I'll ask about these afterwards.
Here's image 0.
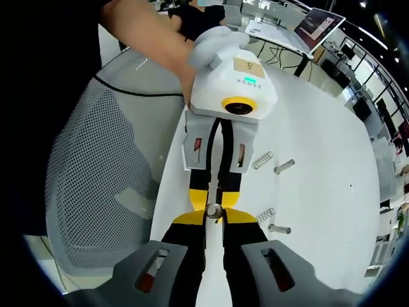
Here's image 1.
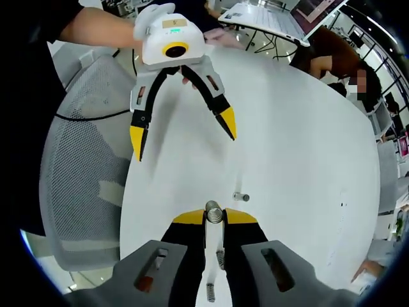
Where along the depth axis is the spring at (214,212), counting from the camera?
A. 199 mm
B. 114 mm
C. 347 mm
B
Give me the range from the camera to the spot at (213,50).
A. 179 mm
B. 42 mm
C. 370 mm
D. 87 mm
C
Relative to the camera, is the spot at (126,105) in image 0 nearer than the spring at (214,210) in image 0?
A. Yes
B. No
B
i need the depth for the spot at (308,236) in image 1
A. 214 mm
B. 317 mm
A
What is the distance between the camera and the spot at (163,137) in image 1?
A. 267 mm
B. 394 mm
A
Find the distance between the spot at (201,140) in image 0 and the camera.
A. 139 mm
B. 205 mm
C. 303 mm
A
